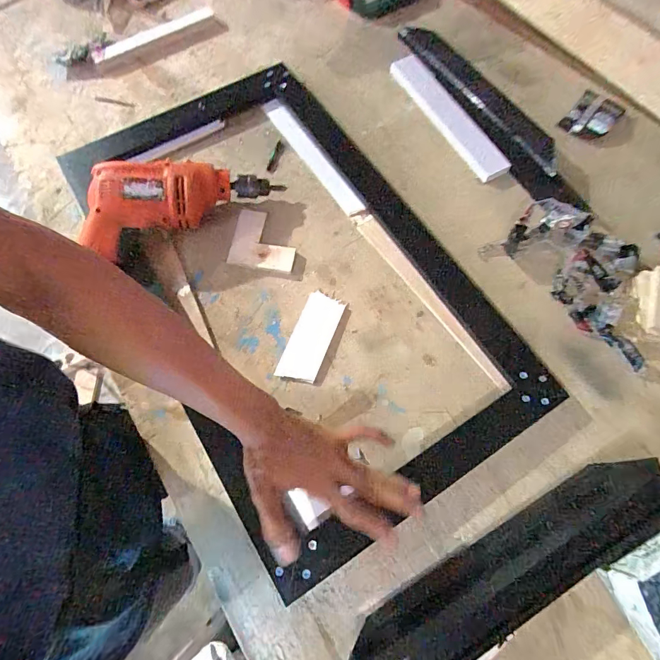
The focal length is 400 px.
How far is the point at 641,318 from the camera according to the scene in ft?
1.651

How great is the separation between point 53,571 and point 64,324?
21.4cm

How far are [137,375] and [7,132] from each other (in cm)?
54.5

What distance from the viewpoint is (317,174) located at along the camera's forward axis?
24.28 inches

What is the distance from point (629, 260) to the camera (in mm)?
516

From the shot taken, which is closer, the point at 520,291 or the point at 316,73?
the point at 520,291

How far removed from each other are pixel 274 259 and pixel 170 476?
11.92 inches

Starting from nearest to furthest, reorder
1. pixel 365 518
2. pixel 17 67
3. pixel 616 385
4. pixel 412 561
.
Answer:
1. pixel 365 518
2. pixel 412 561
3. pixel 616 385
4. pixel 17 67

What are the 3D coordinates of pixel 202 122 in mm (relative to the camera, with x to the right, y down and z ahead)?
(-205, -333, 638)

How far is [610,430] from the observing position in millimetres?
473

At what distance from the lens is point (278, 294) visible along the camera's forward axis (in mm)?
539

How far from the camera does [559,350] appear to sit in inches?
19.82

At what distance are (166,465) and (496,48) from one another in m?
0.853

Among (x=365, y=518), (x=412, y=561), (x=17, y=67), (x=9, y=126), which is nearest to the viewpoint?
(x=365, y=518)

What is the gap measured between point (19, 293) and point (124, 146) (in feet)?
1.440

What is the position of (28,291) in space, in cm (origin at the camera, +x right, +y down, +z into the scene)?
(-21.7, -2.8, 28.5)

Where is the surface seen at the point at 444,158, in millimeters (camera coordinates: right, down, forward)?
(179, -267, 619)

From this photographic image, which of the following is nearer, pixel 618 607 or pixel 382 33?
pixel 618 607

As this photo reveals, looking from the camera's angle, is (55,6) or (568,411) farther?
(55,6)

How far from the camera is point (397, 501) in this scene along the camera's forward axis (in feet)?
1.247

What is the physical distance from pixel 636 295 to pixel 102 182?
0.699m

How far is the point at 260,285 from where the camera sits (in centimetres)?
54.2

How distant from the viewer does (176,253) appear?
1.770ft
